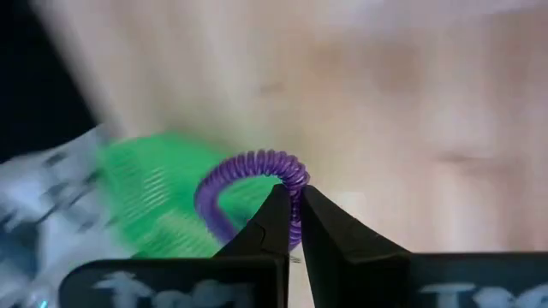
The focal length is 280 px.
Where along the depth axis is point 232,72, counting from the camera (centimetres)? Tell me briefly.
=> 19.2 cm, roughly.
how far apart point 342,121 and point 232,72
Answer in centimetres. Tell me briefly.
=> approx 8.2 cm
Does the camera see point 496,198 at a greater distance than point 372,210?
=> no
